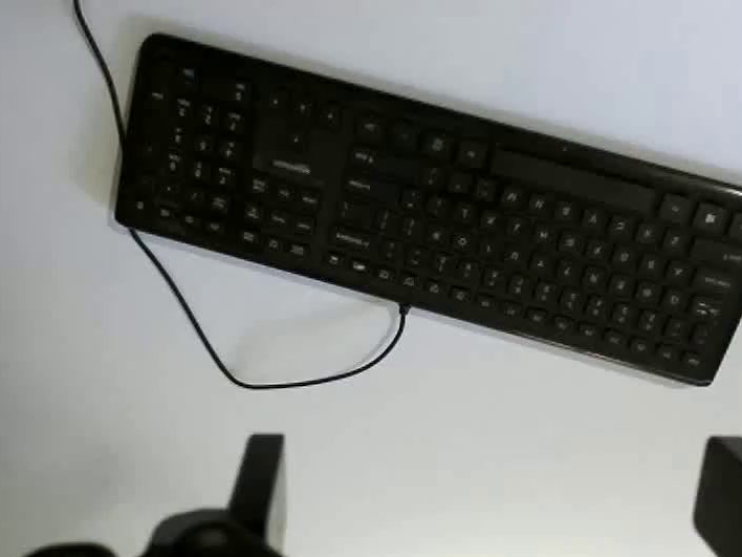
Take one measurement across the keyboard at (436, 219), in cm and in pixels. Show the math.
Actual span: about 13.7 cm
Endpoints: (413, 306), (465, 114)
Apparent span = sqrt((465 - 413)^2 + (306 - 114)^2) = 199 px
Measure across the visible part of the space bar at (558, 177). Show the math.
Actual span: about 11.0 cm
Endpoints: (494, 160), (653, 204)
Apparent span = sqrt((653 - 494)^2 + (204 - 160)^2) = 165 px
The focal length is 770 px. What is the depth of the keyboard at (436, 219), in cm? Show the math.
Depth = focal length * actual span / apparent span = 770 * 13.7 / 199 = 53.0 cm
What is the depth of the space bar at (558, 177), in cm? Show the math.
Depth = focal length * actual span / apparent span = 770 * 11.0 / 165 = 51.3 cm
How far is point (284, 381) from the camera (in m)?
0.629
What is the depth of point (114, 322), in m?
0.634
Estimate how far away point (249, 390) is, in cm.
63.8
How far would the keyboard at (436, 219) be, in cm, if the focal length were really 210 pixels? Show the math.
Depth = focal length * actual span / apparent span = 210 * 13.7 / 199 = 14.5 cm
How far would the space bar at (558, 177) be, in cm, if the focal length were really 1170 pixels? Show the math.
Depth = focal length * actual span / apparent span = 1170 * 11.0 / 165 = 78.0 cm
